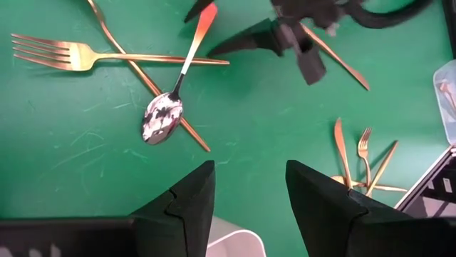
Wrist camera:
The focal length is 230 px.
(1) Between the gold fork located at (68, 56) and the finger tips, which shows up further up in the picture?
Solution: In the picture, the gold fork located at (68, 56) appears further up.
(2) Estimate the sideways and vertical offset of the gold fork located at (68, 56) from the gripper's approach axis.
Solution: Move 14.9 cm left and 4.9 cm up.
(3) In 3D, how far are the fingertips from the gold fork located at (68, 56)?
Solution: Something like 19.0 cm.
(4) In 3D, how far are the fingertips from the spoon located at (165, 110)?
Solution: Something like 14.8 cm.
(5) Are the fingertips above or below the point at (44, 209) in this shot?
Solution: In the shot, the fingertips are above the point at (44, 209).
